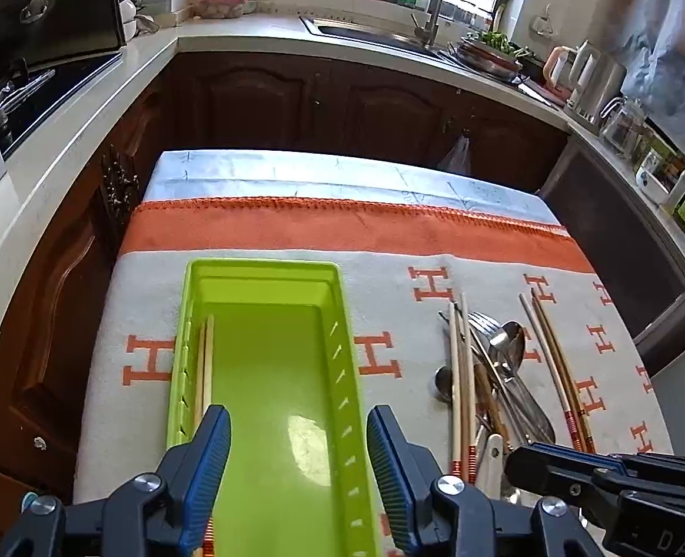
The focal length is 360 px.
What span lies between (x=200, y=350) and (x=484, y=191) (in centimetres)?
50.4

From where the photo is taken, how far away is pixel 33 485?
0.621ft

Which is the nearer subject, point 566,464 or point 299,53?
point 566,464

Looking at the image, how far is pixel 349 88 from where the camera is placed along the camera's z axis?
2.554ft

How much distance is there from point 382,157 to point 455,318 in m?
0.70

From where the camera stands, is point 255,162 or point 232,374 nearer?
point 232,374

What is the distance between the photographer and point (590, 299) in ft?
1.47

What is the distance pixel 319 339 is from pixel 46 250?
0.27 metres

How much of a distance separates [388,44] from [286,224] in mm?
832

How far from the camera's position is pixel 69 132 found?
0.895 ft

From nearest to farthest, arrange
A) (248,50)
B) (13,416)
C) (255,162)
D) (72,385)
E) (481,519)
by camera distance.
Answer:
(481,519)
(13,416)
(72,385)
(255,162)
(248,50)

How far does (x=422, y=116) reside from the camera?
85.8 cm

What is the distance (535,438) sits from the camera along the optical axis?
0.27m

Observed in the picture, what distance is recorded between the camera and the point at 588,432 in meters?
0.29

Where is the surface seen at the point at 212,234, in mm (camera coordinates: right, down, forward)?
(-128, -46, 343)

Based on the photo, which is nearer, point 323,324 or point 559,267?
point 323,324

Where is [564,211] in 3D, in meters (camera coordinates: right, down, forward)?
(0.677, -0.222, 0.937)

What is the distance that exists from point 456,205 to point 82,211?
49.0 centimetres

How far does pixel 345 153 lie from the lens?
909mm

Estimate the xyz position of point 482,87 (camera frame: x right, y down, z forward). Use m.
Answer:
(0.377, -0.502, 0.801)

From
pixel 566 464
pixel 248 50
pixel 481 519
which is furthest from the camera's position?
pixel 248 50

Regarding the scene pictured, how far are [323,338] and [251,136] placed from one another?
0.70 meters

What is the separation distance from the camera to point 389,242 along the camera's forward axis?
395 mm
